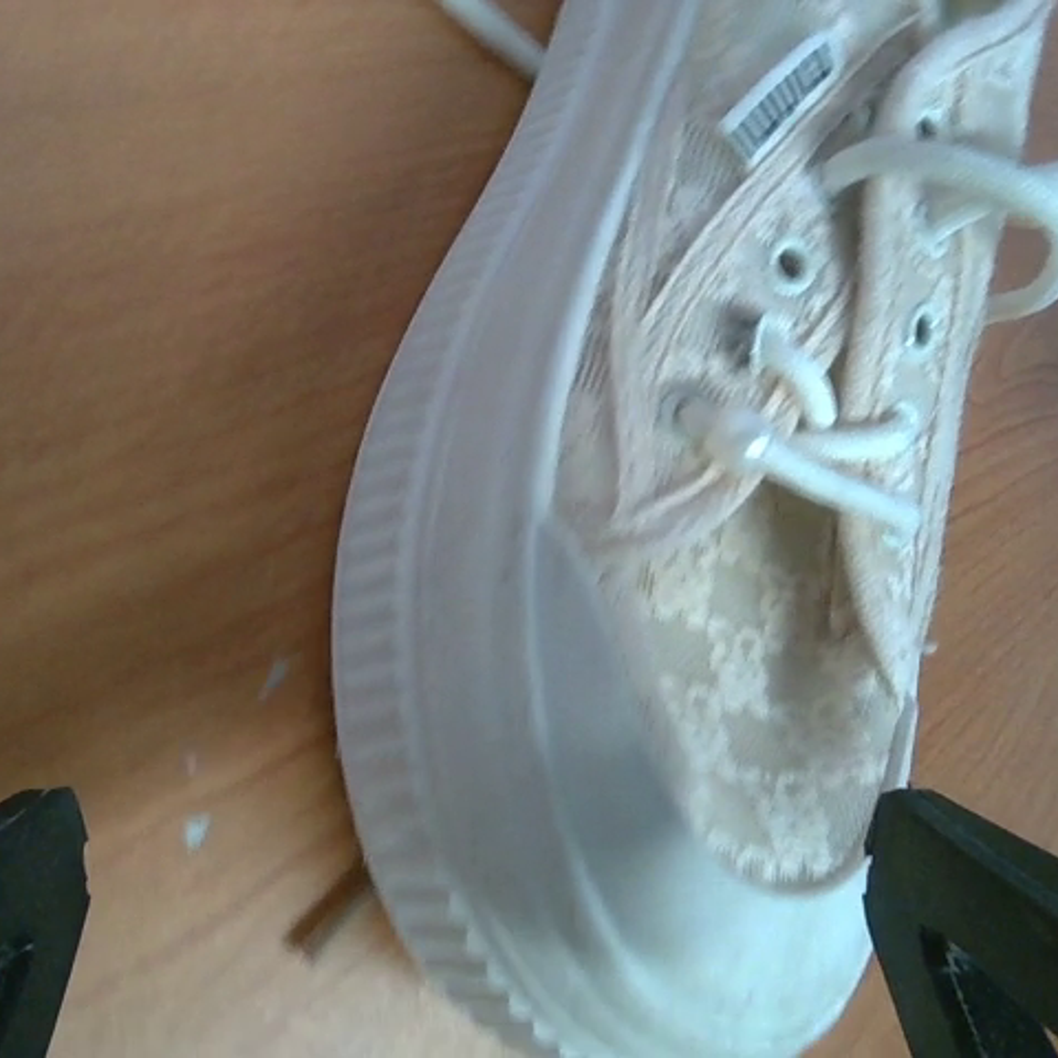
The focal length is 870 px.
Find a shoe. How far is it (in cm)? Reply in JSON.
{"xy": [642, 530], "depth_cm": 11.1}
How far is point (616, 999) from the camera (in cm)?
10.3
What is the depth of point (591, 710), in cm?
10.4
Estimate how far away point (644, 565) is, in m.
0.113
